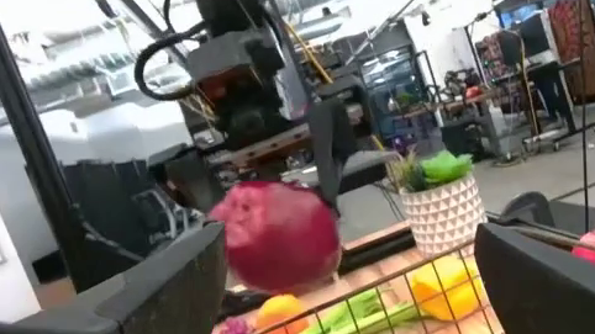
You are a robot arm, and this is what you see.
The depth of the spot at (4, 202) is 4.8 m.
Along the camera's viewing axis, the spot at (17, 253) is 4.8 m out.
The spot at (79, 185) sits 4.7 m from the camera.
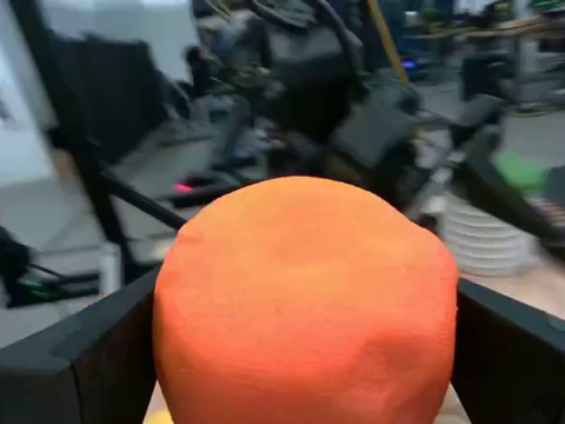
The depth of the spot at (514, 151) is 3.1 m.
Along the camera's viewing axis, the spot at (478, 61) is 4.3 m out.
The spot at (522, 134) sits 3.5 m from the camera.
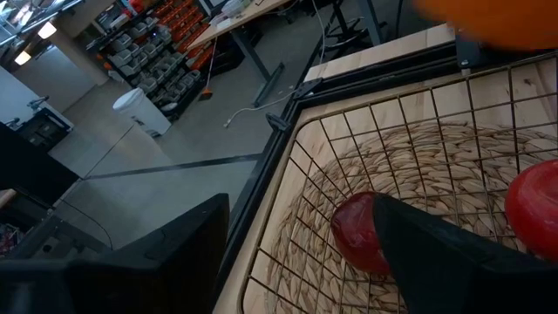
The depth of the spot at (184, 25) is 3.7 m.
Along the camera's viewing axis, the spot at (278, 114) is 2.5 m out.
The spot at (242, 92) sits 3.3 m from the camera.
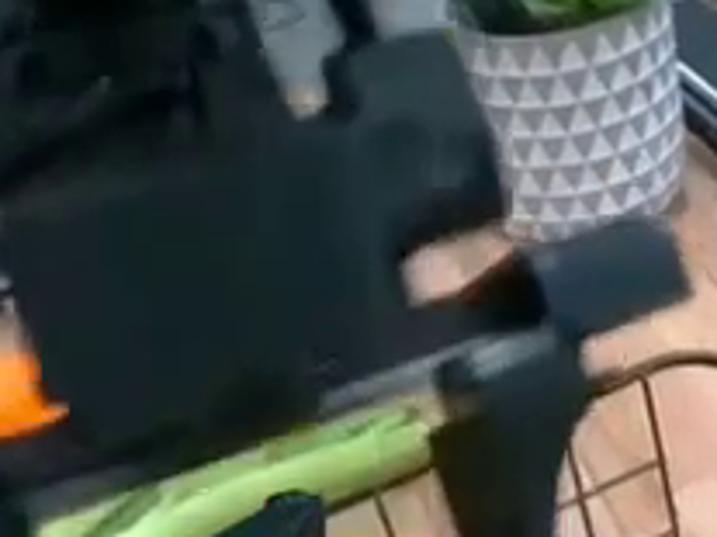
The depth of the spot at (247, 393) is 0.2 m.
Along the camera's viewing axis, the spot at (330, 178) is 0.2 m out.
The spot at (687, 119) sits 0.7 m from the camera.
